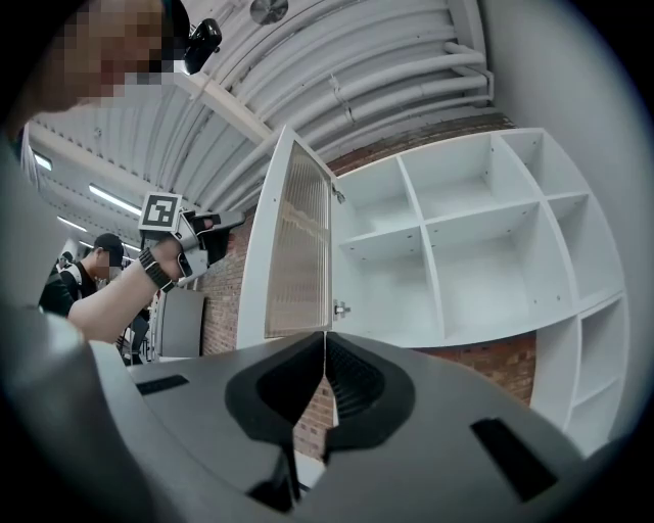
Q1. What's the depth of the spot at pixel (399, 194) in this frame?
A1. 26.5 inches

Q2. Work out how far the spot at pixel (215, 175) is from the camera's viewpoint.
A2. 62.9 inches

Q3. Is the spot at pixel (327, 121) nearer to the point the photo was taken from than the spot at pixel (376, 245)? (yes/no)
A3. no

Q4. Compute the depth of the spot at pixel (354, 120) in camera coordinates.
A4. 32.0 inches

